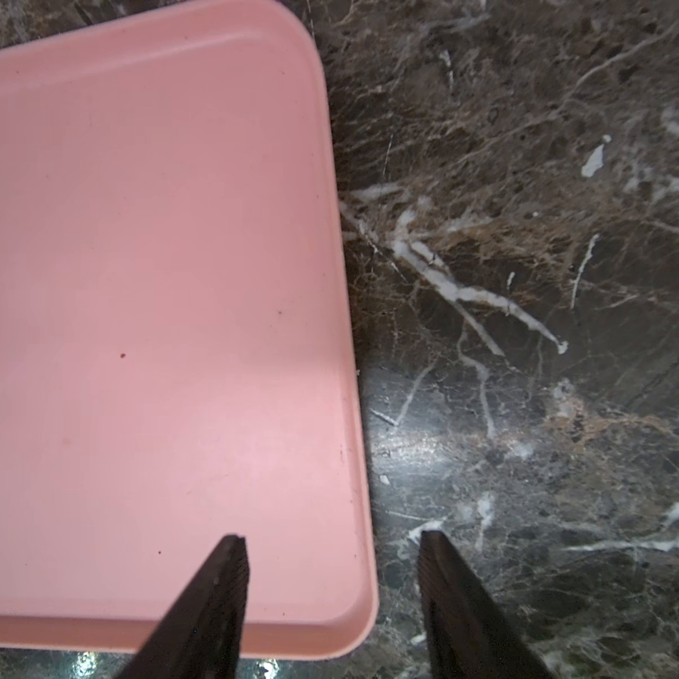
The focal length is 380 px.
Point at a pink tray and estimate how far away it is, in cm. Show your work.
Location: (76, 380)
Edges: (84, 30), (84, 648)
Size in pixels = 648 − 30 = 618 px
True size ≈ 27.9 cm
Depth = focal length × true size / size in pixels = 380 × 27.9 / 618 = 17.2 cm
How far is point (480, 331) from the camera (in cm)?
16.0
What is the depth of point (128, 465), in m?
0.19
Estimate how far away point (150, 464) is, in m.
0.19
